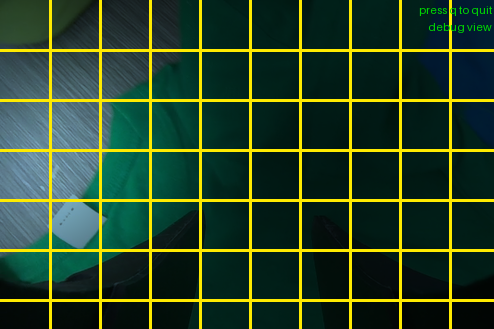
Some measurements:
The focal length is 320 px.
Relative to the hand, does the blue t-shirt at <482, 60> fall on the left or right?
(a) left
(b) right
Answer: (b)
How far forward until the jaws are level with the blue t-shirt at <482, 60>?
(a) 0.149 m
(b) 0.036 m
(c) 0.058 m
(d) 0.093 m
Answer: (c)
